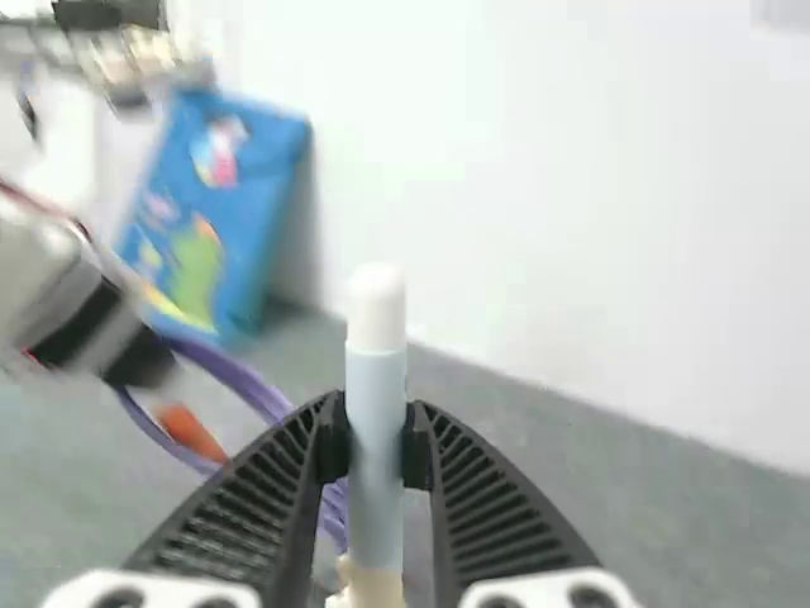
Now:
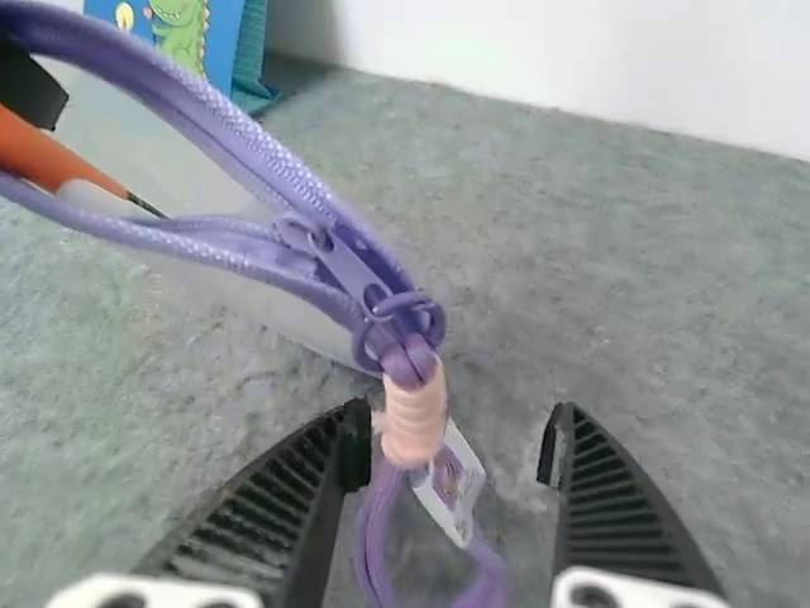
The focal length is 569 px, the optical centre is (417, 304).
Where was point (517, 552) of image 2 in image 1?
out of view
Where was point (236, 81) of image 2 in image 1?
[234, 317]
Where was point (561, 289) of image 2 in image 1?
hidden
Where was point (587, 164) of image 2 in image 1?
[501, 407]
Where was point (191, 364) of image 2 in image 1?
hidden
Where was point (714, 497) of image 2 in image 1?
out of view
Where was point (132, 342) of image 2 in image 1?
[119, 533]
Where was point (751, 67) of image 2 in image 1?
[613, 351]
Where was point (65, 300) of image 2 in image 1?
[63, 491]
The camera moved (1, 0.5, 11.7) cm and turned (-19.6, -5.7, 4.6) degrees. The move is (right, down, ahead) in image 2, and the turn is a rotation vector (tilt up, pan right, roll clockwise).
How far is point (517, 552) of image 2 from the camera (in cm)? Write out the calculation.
Same point in image 1: out of view, so can't triangulate
Depth ≈ 24.2 cm
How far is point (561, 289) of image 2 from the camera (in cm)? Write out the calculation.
Same point in image 1: hidden, so can't triangulate
Depth ≈ 34.0 cm
